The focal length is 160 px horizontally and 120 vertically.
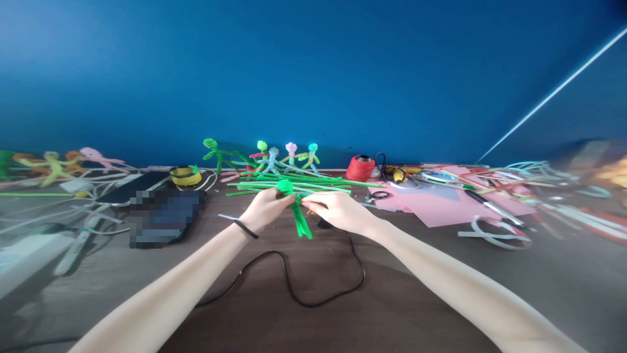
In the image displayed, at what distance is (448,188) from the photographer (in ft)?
1.47

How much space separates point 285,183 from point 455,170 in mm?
560

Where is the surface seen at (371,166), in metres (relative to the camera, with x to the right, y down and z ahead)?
(0.173, -0.042, 0.428)

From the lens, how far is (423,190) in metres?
0.43

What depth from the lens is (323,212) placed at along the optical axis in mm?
234

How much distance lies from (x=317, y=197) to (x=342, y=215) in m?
0.05

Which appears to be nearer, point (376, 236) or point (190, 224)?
point (376, 236)

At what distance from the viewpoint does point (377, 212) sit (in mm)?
365

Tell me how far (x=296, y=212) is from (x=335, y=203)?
9.0 centimetres

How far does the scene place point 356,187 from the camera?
0.44m

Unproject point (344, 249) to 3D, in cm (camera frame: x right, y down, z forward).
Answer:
(6.5, 16.9, 27.8)

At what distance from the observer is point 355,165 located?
1.425 feet

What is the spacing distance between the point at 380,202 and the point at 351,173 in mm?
132

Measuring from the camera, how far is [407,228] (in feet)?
1.09

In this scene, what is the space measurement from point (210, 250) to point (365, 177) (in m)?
0.41

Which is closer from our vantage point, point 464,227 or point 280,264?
point 280,264

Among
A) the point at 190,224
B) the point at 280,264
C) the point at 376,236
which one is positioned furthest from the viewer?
the point at 190,224

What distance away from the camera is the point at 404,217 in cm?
35.1

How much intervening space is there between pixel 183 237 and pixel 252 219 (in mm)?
186

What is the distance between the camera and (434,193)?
1.390 feet

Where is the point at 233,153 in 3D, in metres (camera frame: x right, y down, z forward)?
(-0.214, -0.095, 0.449)

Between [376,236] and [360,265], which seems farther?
[360,265]

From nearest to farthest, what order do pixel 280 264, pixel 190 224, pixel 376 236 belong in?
pixel 376 236 → pixel 280 264 → pixel 190 224
